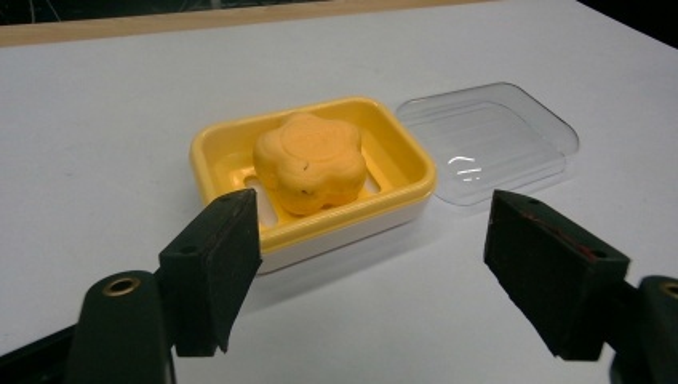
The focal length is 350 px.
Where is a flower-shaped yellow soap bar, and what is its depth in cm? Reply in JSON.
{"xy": [309, 160], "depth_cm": 18.2}
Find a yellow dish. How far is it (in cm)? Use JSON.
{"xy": [298, 236], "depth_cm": 16.7}
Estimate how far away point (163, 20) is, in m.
0.38
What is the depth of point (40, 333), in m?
0.16
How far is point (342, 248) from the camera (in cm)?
20.3
